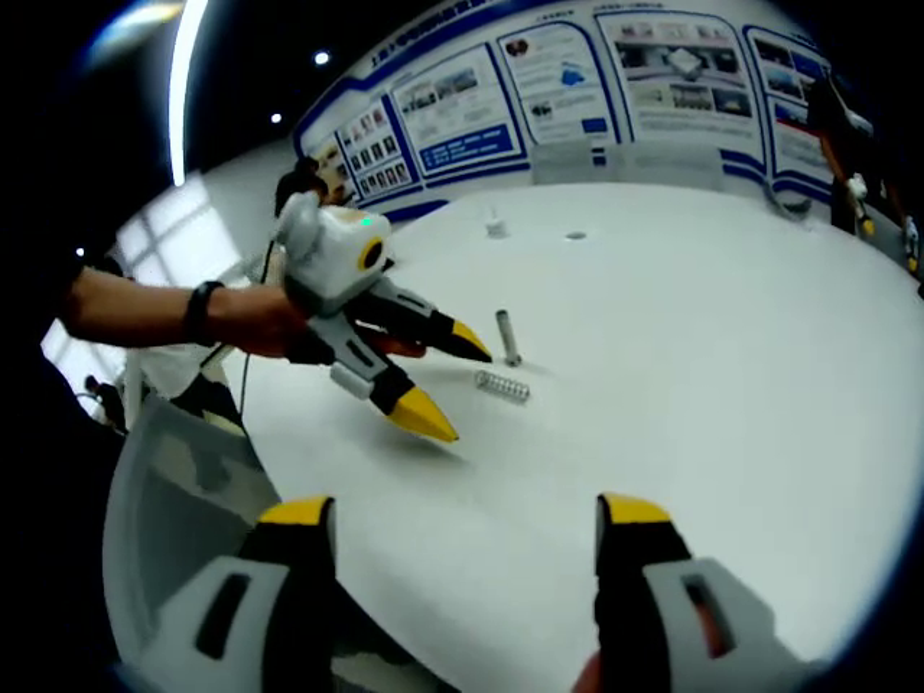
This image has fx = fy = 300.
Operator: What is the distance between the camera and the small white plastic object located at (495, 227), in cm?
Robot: 57.4 cm
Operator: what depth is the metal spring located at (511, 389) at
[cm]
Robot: 25.8 cm
